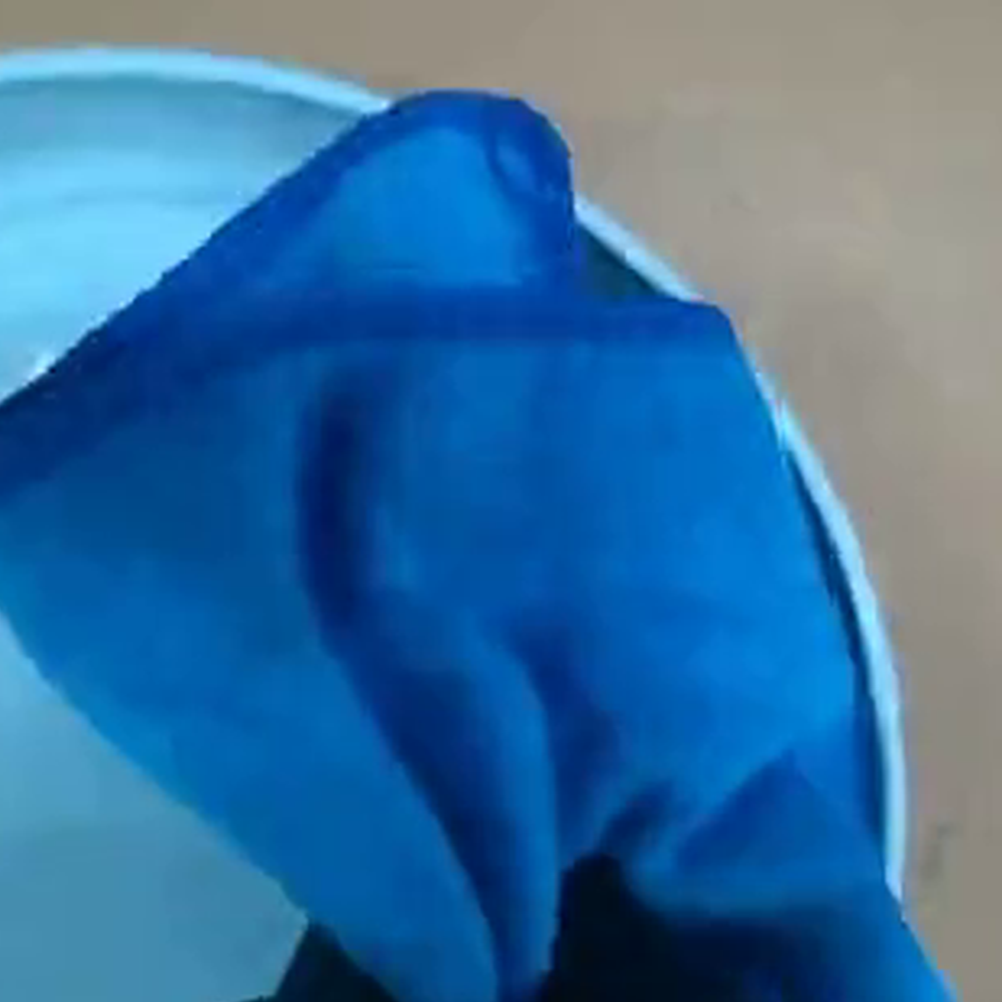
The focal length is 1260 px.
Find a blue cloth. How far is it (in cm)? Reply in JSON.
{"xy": [403, 526], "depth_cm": 13.5}
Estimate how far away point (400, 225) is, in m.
0.147
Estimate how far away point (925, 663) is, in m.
0.197
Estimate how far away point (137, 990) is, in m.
0.185
